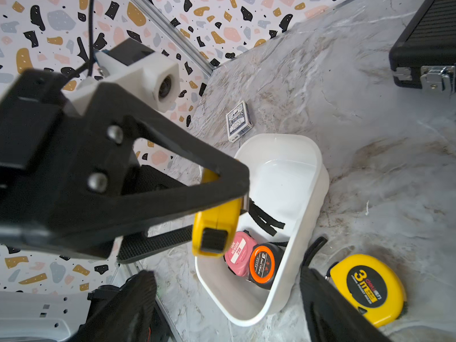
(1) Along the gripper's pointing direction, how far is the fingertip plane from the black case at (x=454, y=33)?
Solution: ~16.6 cm.
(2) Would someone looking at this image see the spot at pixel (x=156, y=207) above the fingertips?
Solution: Yes.
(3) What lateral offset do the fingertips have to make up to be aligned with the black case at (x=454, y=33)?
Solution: Right 22.3 cm.
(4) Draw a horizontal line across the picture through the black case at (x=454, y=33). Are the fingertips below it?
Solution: Yes.
